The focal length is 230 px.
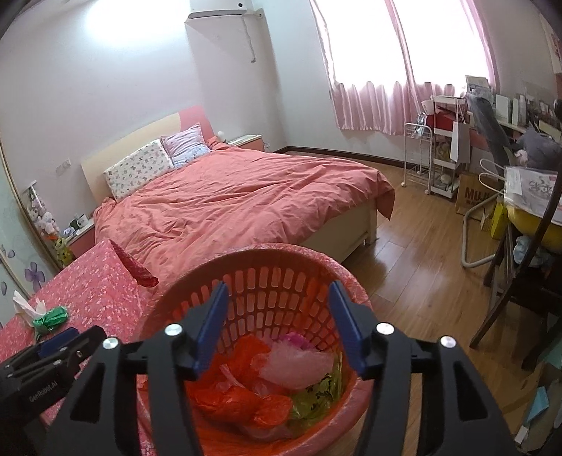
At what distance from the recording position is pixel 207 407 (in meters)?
0.223

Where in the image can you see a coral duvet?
(226, 197)

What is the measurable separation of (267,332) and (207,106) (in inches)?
104.33

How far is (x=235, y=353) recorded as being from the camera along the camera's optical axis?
1.089 feet

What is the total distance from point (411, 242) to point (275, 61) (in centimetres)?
278.4

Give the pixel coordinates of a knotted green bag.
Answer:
(51, 318)

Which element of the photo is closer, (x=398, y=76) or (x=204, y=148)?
(x=398, y=76)

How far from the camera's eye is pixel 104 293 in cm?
27.8

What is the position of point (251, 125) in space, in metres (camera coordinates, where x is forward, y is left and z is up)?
(2.756, 0.390, 1.344)

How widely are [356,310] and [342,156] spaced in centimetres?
275.8

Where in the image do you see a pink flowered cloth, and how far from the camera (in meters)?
(93,289), 0.291 meters

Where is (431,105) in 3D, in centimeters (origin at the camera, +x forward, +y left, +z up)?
(118.0, -108.2, 88.6)

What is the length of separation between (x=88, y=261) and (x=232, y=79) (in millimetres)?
2776

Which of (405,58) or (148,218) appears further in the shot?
(405,58)

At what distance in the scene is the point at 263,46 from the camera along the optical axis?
240.8 centimetres

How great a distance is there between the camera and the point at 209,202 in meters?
1.158

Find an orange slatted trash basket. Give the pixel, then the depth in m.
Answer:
(281,270), 0.310 m

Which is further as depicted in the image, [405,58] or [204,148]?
[204,148]

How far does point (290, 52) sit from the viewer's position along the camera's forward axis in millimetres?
2224

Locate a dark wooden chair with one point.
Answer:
(531, 278)

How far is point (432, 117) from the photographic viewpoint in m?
1.235

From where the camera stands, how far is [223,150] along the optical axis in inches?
80.21
